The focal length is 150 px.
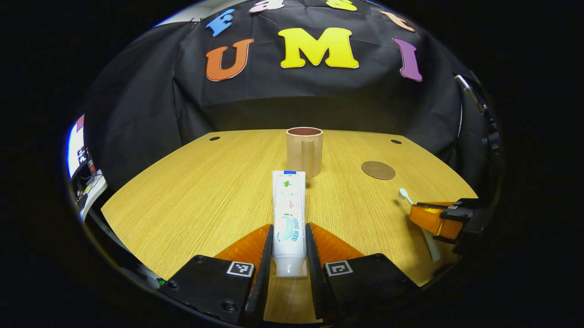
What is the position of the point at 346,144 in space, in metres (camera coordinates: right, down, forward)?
(0.189, -0.088, 0.459)

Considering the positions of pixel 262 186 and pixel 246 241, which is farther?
pixel 262 186

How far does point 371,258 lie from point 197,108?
93.0cm

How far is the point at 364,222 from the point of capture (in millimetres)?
182

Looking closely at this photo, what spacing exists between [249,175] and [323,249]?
0.822ft

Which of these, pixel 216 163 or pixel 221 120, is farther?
pixel 221 120

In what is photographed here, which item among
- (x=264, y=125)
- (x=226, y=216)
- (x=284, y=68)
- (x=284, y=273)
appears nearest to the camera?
(x=284, y=273)

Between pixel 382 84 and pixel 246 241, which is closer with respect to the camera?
pixel 246 241

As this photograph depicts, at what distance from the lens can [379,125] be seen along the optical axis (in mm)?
575

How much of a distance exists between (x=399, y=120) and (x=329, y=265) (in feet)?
2.513

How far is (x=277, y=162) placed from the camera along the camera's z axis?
14.39 inches

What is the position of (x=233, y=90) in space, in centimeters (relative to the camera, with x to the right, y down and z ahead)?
(-27.4, -42.3, 57.4)

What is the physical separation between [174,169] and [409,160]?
0.715 metres

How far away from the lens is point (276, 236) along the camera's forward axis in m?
0.124

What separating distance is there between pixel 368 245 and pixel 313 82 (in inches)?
25.53

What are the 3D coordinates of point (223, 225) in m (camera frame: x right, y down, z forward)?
(-0.099, 0.098, 0.185)

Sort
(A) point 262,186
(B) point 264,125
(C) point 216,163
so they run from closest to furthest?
(A) point 262,186
(C) point 216,163
(B) point 264,125

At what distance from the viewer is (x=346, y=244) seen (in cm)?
10.0

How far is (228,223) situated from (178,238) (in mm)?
94

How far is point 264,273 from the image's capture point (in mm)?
70

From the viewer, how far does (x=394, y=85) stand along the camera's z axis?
0.432 m

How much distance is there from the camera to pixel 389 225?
0.168 meters

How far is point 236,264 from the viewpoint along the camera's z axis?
68 millimetres
